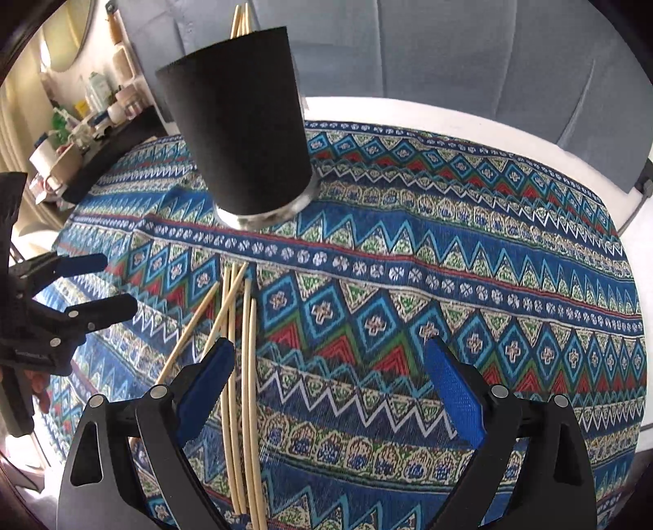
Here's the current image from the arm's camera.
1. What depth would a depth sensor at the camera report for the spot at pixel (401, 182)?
23.3 centimetres
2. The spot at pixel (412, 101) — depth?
33.6 centimetres
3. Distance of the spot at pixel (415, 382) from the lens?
14.0 centimetres
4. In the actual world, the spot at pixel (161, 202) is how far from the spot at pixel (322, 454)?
31.7 centimetres
